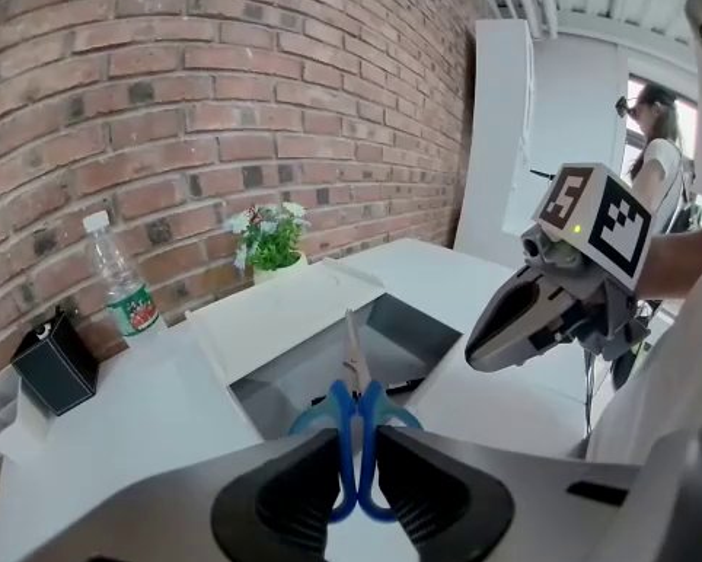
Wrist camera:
So how far away from us is the spot at column 424, row 197 in this picture (cm)? Answer in JSON.

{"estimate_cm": 91.8}

distance from the spot at column 166, row 454 to the spot at column 168, row 239 (cm)? Answer in JSON.

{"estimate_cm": 32.7}

The spot at column 520, row 187 to the spot at column 354, row 367, how far (cm)? Answer in JSON.

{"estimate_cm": 159.1}

Depth-wise, which is further back, the spot at column 452, row 434 or the spot at column 478, row 198? Answer in JSON.

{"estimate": "spot at column 478, row 198"}

how far is the spot at column 478, row 198 from the spot at column 452, row 434 in real life
(Unit: cm) Answer in JSON.

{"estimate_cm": 119.3}

